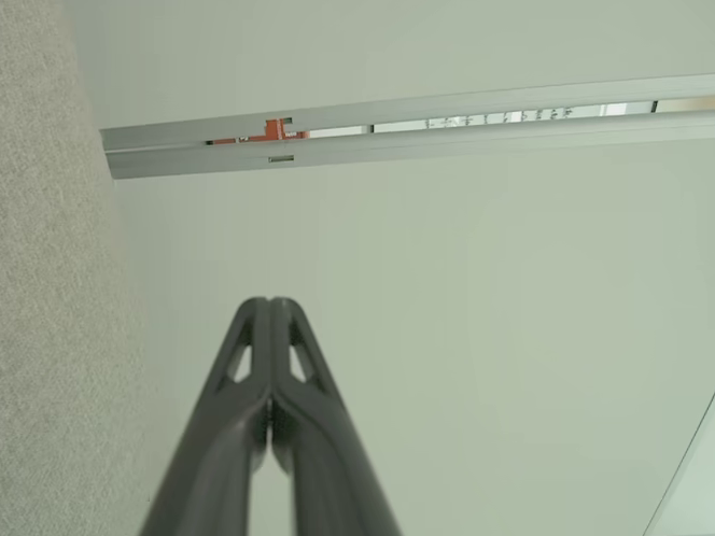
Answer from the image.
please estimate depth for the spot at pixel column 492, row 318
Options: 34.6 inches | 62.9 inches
34.6 inches
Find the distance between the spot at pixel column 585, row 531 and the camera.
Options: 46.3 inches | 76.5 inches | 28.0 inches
46.3 inches
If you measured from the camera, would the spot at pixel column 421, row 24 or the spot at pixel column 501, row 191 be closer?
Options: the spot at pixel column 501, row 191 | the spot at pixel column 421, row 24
the spot at pixel column 421, row 24
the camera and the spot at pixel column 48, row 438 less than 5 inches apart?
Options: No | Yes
No
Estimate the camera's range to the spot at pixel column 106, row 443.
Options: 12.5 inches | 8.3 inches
12.5 inches
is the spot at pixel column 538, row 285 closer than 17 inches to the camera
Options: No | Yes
No
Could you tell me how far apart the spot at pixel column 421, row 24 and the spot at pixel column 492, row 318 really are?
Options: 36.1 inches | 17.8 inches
17.8 inches
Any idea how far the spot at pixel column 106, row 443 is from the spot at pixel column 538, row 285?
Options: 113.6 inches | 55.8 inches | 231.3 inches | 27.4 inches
27.4 inches
